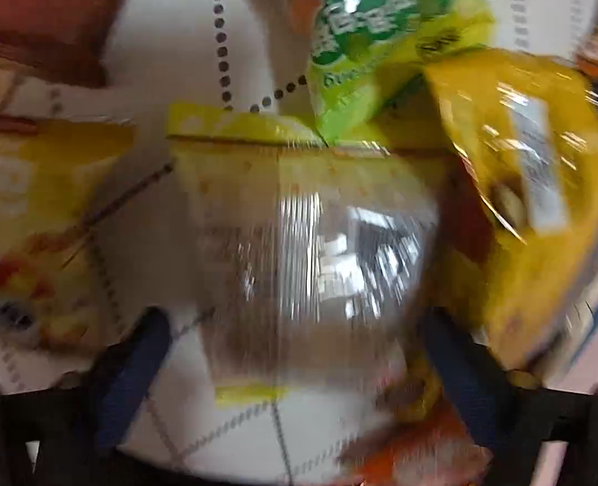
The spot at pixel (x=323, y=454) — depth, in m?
0.168 meters.
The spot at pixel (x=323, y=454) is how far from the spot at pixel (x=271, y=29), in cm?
20.4 centimeters.
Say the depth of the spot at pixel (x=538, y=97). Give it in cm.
7.0 centimeters.
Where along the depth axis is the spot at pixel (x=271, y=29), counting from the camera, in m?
0.087 meters.
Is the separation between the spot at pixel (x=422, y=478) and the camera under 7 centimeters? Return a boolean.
False
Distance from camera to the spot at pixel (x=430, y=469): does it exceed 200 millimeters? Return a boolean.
False
